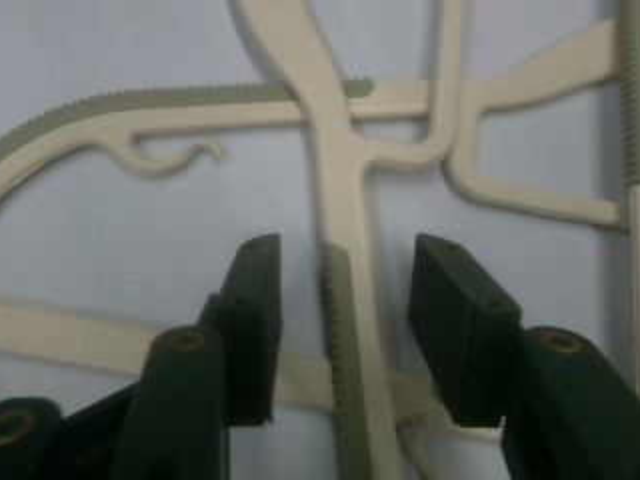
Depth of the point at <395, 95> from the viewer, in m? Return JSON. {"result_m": 0.120}
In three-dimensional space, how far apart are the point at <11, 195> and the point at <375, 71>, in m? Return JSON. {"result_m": 0.103}
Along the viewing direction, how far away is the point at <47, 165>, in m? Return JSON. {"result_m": 0.115}
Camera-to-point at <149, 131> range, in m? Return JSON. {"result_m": 0.116}
